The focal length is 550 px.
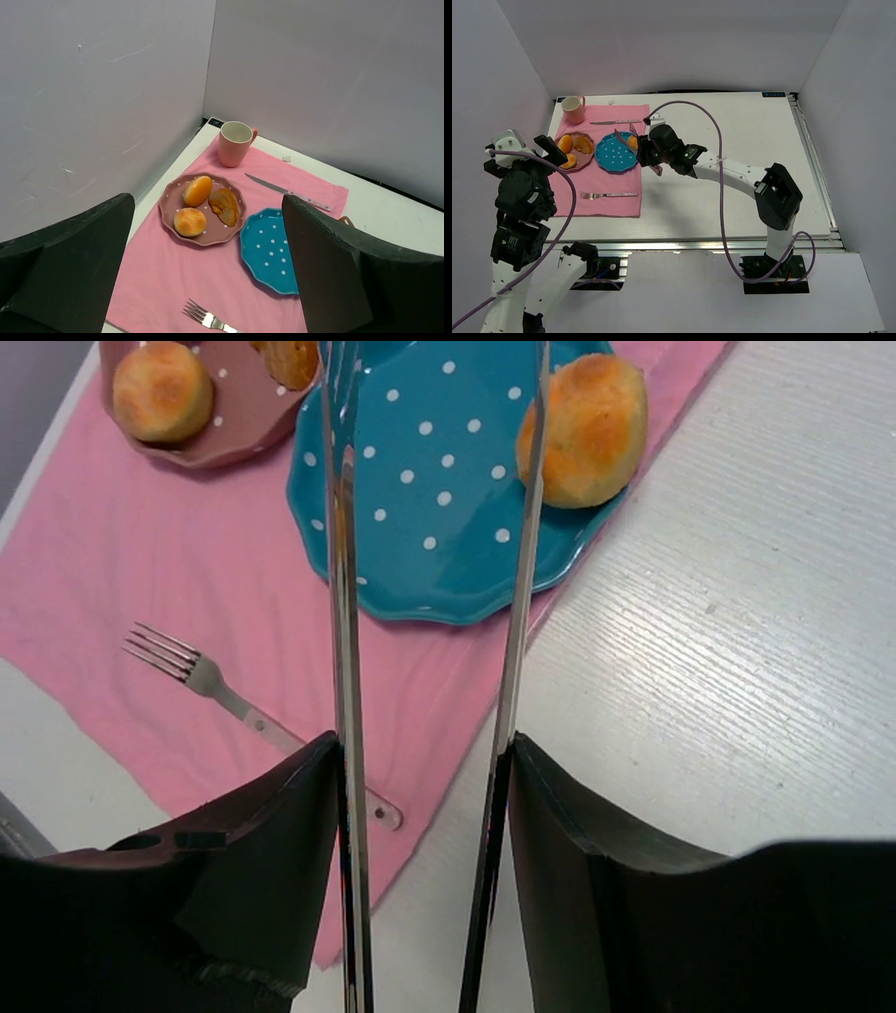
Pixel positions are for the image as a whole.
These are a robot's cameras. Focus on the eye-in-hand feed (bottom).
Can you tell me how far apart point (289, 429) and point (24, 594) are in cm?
24.2

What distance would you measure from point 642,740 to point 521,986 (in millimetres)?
142

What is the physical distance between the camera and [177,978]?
0.063m

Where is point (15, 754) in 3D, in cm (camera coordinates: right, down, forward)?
(-32.2, 5.1, 40.2)

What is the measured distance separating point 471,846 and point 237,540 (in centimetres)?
24.2

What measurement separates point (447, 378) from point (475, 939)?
1.025 ft

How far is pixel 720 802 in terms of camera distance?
0.859 feet

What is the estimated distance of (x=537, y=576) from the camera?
0.921 ft

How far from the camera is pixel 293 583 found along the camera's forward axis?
13.27 inches

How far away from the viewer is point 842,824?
24.6cm

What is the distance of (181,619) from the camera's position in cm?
36.1

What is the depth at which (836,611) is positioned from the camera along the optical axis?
0.255 m

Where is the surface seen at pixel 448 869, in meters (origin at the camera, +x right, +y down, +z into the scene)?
(0.000, 0.100, 0.298)

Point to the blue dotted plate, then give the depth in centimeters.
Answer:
(420,551), 31.0 centimeters

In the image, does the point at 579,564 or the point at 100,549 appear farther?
the point at 100,549

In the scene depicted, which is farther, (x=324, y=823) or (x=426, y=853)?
(x=426, y=853)

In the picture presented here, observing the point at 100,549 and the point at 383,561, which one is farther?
the point at 100,549

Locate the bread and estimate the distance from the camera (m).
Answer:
(585,429), 0.241 m

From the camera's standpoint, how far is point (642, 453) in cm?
25.3
